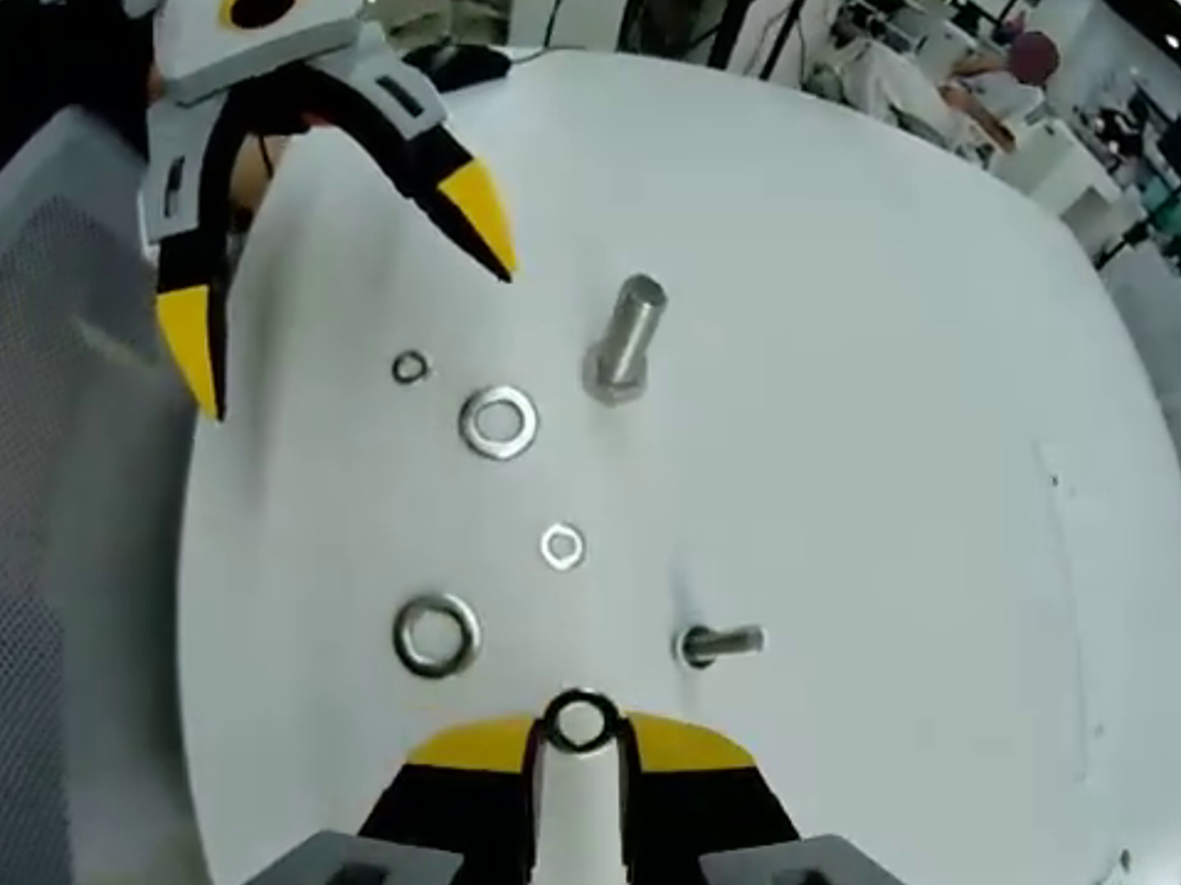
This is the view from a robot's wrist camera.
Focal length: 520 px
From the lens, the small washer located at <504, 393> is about 24.3 cm away.
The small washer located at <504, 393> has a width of 3.5 cm.
